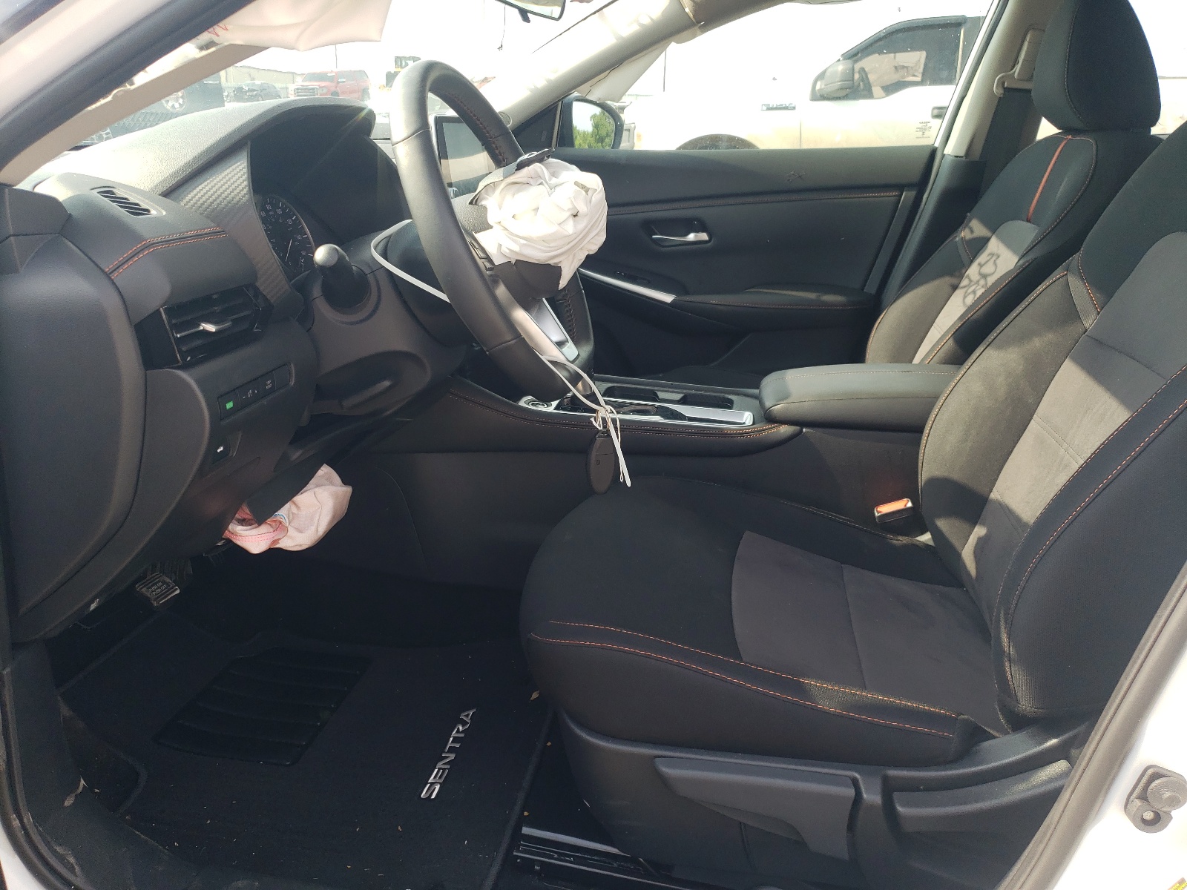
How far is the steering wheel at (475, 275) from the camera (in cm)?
93.8
